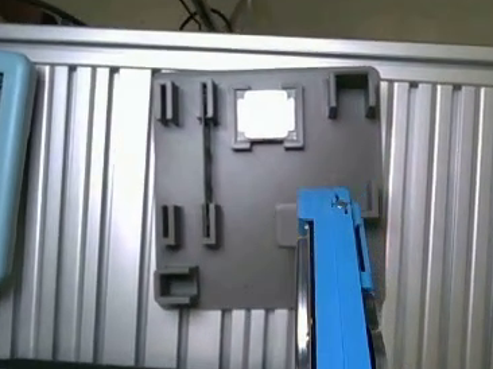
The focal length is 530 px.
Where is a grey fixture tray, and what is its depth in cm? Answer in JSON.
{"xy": [244, 138], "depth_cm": 46.9}
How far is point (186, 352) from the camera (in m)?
0.486
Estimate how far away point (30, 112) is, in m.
0.472
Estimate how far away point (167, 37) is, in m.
0.491
